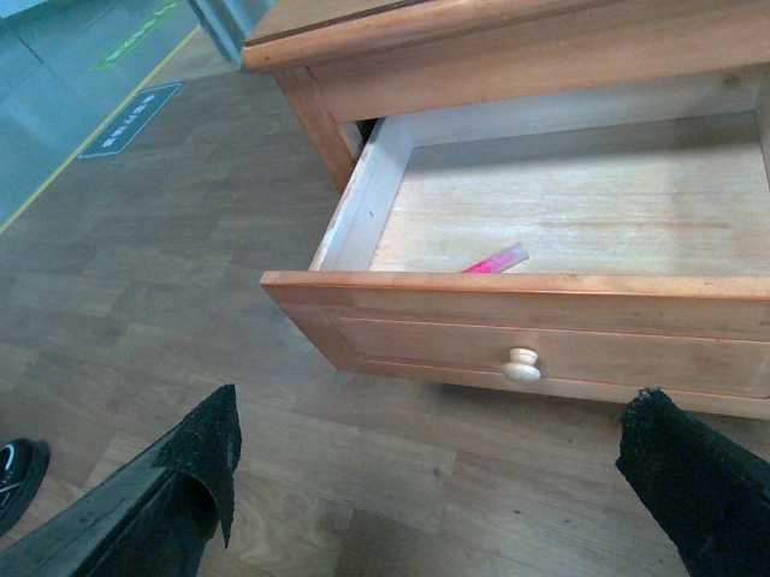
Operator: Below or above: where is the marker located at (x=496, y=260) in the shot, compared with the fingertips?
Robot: The marker located at (x=496, y=260) appears above the fingertips in the shot.
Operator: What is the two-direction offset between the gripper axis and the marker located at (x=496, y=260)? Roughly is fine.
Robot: The gripper should go 0.09 meters to the right and 0.11 meters down.
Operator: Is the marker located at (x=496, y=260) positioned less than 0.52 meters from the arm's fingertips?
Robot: Yes.
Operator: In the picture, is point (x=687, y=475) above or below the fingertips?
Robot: In the picture, point (x=687, y=475) is below the fingertips.
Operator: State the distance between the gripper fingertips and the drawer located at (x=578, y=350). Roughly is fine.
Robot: 0.24 meters from the fingertips.
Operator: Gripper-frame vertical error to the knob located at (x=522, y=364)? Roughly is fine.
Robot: In the gripper frame, the vertical correction needed to align with the knob located at (x=522, y=364) is 0.13 meters down.
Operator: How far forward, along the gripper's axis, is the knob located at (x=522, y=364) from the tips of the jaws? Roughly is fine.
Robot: 0.18 meters.
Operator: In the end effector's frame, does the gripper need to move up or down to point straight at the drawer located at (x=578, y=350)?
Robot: You'd move down.
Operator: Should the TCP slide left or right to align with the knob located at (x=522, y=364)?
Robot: I'd say right.
